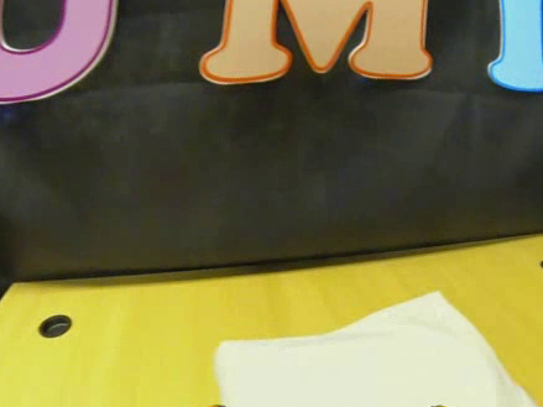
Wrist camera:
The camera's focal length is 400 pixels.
closest to cam between the surface at <385, 359> and the white trousers located at <363, 405>? The white trousers located at <363, 405>.
whats closer to the camera the surface at <40, 212> or the wooden bench located at <103, 374> The wooden bench located at <103, 374>.
closer to camera: the surface at <365, 173> or the surface at <12, 151>? The surface at <12, 151>.
Can you tell me which is farther away, the surface at <74, 45> or the surface at <179, 176>? The surface at <179, 176>.
How far back from the lens is the surface at <29, 81>? I need it in inches. Approximately 16.3 in.
